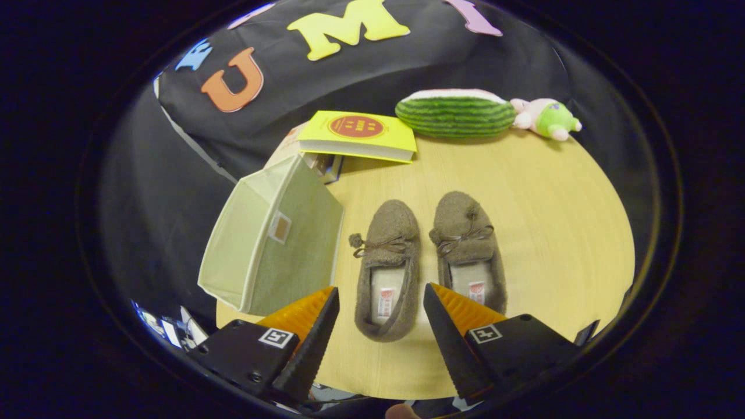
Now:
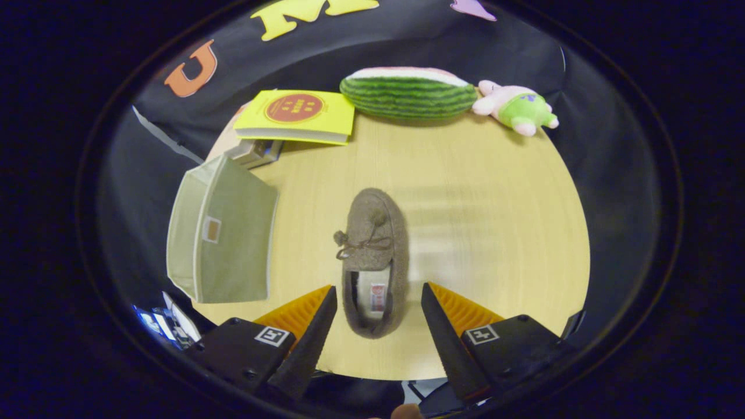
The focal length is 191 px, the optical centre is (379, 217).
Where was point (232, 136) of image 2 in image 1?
[289, 152]
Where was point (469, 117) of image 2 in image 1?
[512, 133]
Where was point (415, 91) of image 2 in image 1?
[471, 109]
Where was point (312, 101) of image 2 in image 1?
[372, 122]
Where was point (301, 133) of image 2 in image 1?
[368, 149]
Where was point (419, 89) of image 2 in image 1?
[474, 107]
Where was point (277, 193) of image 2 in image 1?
[343, 209]
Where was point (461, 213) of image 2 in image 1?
[532, 211]
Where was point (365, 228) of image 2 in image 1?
[464, 222]
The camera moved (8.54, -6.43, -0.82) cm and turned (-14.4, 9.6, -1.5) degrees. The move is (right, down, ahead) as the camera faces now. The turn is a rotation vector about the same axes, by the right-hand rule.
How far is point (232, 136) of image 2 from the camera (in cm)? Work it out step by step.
In image 1: (289, 152)
Lens distortion: too large to triangulate
Estimated depth ≈ 34.1 cm
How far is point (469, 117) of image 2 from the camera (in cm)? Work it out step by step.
In image 1: (512, 133)
Lens distortion: too large to triangulate
Estimated depth ≈ 35.6 cm
